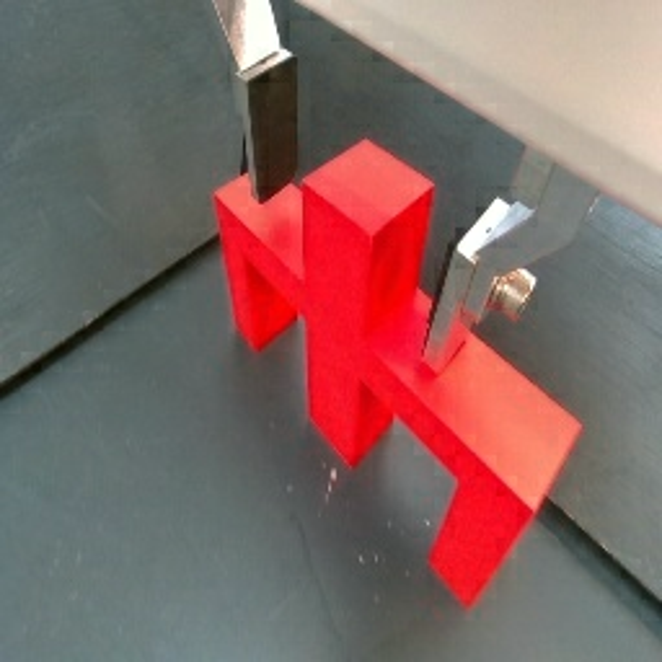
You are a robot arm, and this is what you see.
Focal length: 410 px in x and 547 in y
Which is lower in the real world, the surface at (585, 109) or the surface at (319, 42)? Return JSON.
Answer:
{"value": "surface at (319, 42)"}
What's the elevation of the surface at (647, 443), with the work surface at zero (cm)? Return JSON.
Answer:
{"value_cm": 3.5}
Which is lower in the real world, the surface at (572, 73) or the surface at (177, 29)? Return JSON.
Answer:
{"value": "surface at (177, 29)"}
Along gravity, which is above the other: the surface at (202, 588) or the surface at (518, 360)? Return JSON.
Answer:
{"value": "surface at (518, 360)"}
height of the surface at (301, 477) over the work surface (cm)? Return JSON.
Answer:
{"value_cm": 0.0}
